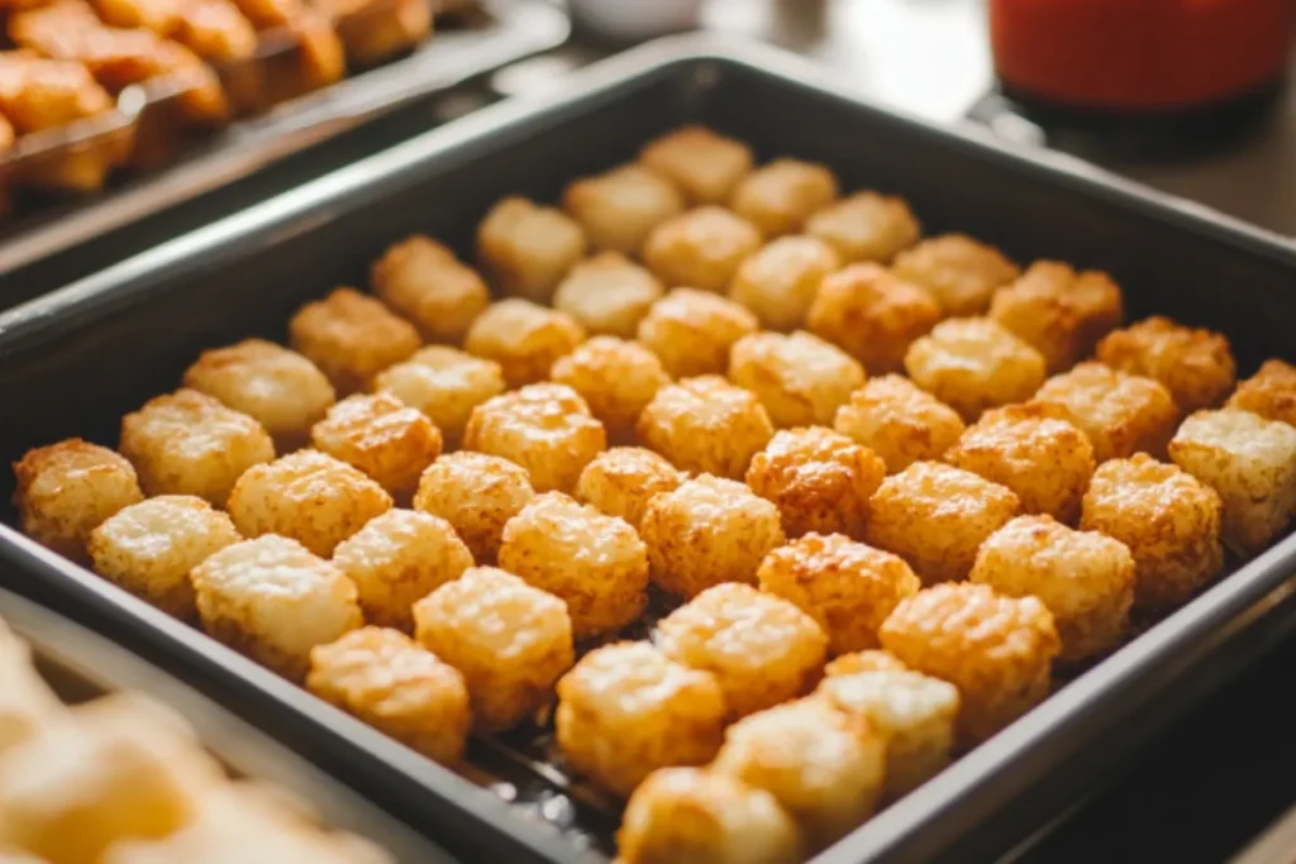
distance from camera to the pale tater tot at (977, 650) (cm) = 36.7
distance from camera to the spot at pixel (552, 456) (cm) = 42.5
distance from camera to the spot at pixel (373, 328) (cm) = 45.9
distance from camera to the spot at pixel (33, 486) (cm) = 40.5
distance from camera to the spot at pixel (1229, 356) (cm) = 44.7
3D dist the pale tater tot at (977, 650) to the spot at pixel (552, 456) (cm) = 9.5
